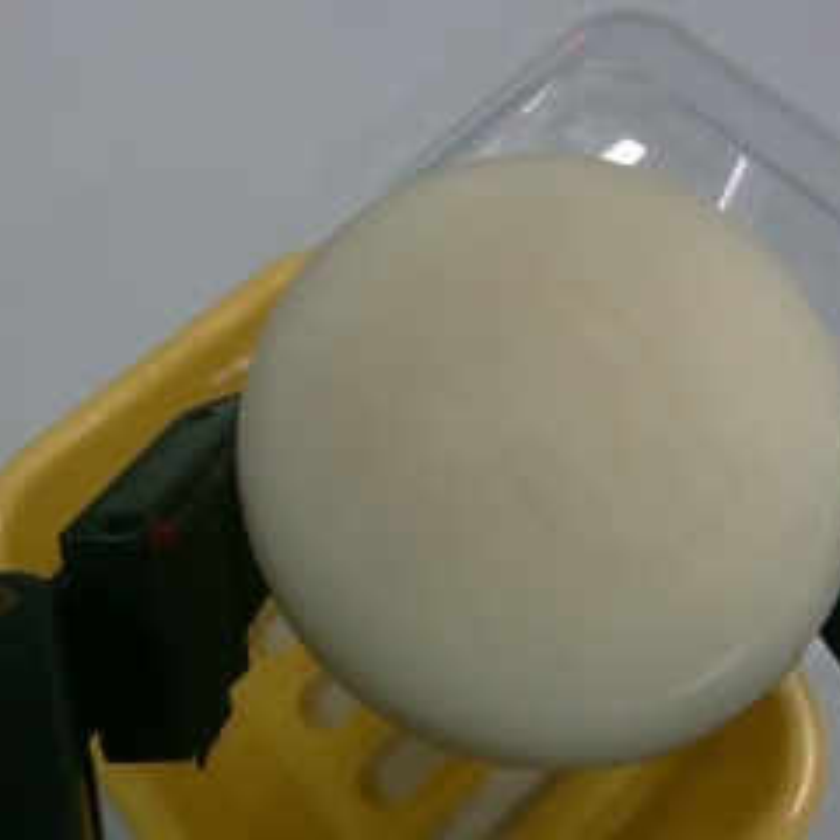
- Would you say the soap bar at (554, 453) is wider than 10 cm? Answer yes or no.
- no
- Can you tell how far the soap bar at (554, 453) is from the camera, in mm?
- About 68 mm.
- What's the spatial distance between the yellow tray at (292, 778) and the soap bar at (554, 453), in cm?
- I get 10.3 cm.
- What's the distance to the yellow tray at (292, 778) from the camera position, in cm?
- Close to 14.0 cm.
